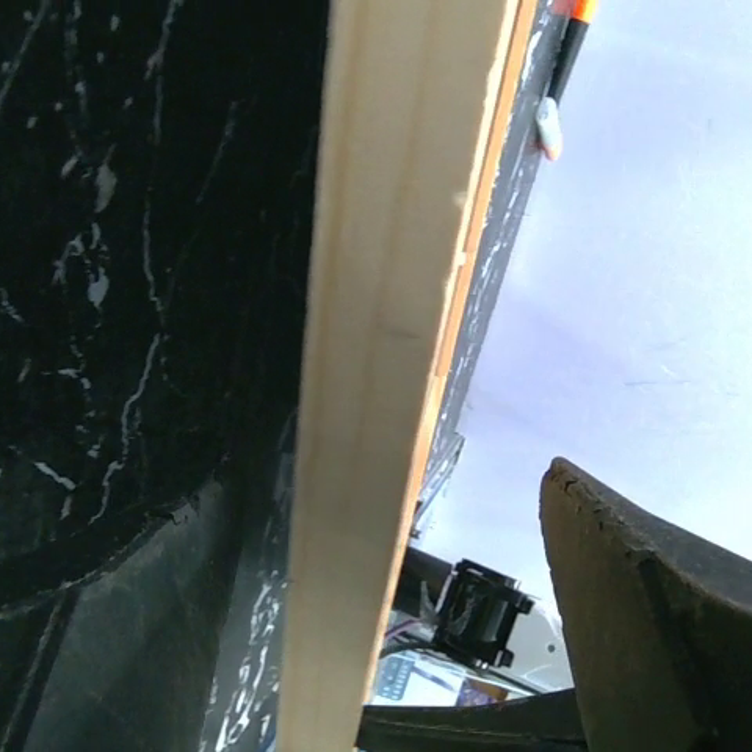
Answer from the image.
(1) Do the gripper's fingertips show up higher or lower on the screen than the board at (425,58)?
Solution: lower
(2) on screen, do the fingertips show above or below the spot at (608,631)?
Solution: above
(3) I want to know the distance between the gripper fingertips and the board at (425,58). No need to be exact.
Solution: 9 cm
